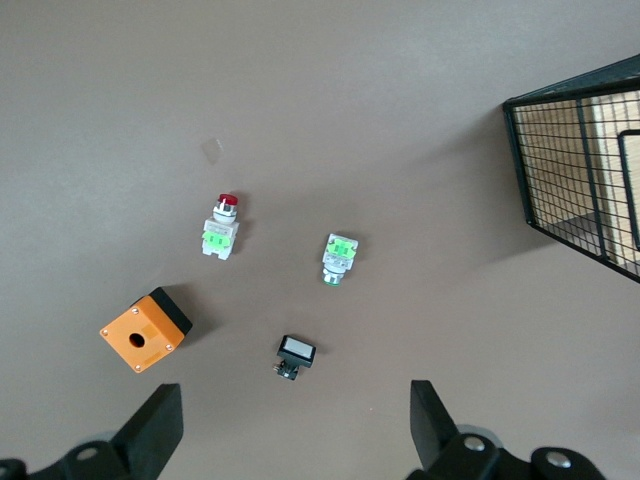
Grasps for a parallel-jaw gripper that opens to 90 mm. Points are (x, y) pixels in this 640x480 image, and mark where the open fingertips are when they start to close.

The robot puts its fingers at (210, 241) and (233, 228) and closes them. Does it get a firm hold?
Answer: No

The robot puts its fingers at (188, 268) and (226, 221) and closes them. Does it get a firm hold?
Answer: No

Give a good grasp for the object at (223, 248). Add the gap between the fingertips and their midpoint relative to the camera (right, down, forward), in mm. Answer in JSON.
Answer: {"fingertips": [[202, 217], [245, 231]], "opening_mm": 59, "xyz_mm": [-130, -26, 508]}

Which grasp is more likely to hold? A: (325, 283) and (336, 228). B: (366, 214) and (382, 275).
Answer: A

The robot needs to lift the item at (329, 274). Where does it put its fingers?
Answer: [[316, 251], [358, 264]]

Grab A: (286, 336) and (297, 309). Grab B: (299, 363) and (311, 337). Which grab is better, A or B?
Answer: B

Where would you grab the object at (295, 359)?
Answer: [[279, 325], [314, 369]]

